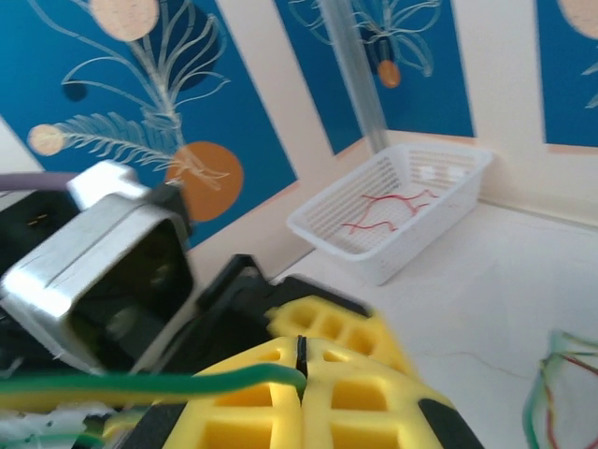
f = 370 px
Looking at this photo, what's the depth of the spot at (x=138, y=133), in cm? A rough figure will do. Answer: 66 cm
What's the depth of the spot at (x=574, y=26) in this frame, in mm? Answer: 460 mm
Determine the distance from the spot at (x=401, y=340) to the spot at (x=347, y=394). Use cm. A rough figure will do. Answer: 50 cm
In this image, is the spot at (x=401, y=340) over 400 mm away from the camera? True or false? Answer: true
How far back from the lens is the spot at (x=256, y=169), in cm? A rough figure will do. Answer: 79 cm
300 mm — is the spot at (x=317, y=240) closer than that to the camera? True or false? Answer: false
